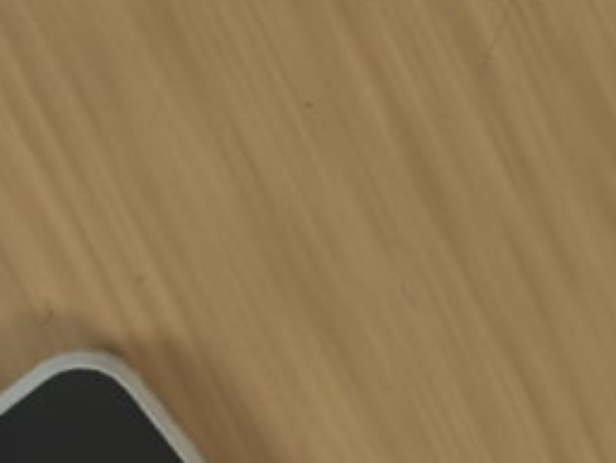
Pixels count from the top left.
<question>How far from the camera would you say the spot at pixel x=408, y=25 is?</question>
<answer>0.172 meters</answer>
<question>Along the viewing direction, how far away is the spot at pixel x=600, y=109?</question>
<answer>0.176 meters</answer>
<question>So is the spot at pixel x=389, y=101 further from the camera than 0.077 meters, would you say? (yes/no)</question>
<answer>Yes</answer>
<question>What depth does the camera see the spot at pixel x=612, y=39 at?</question>
<answer>0.175 meters</answer>
<question>Find the depth of the spot at pixel x=358, y=341.</question>
<answer>0.172 meters</answer>
<question>What's the length of the vector from the spot at pixel x=358, y=341 to the spot at pixel x=389, y=101?</question>
<answer>0.035 meters</answer>
